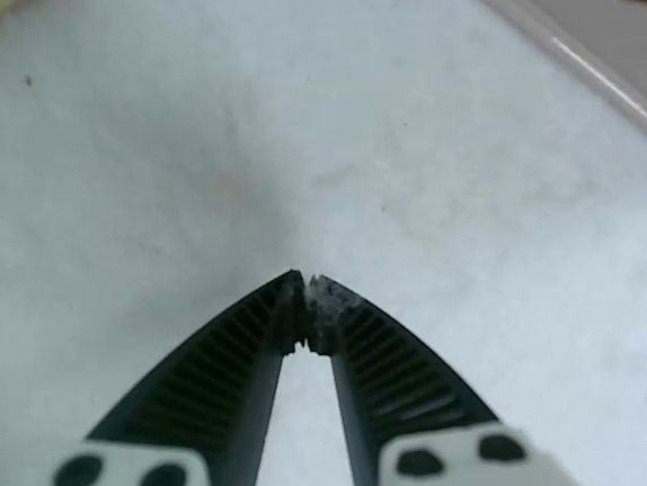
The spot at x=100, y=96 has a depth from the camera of 13.2 cm.
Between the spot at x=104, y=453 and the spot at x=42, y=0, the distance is 11.0 cm.
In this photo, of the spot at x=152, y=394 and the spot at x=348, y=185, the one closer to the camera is the spot at x=152, y=394.
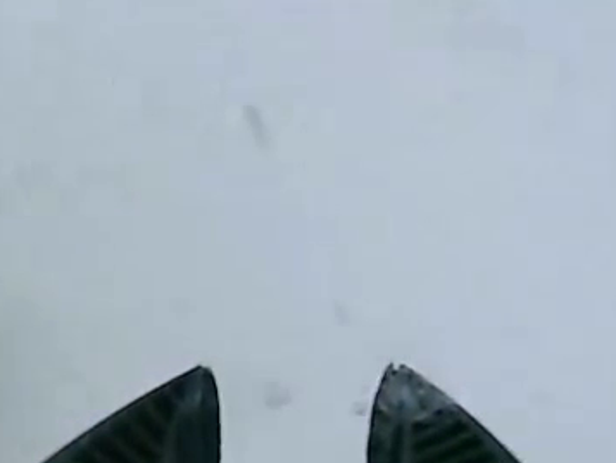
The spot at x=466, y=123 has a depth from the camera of 26.9 cm.
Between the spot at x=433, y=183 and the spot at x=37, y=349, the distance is 13.8 cm.
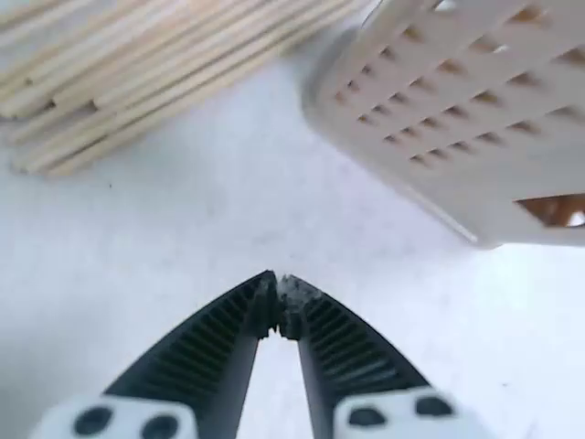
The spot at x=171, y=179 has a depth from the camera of 20.5 cm.
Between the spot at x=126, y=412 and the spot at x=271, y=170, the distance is 16.1 cm.
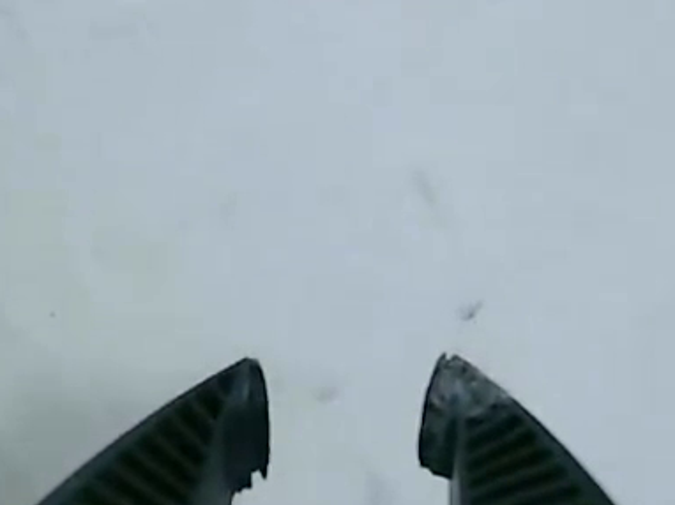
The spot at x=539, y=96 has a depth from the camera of 22.0 cm.
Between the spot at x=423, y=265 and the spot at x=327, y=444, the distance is 5.0 cm.
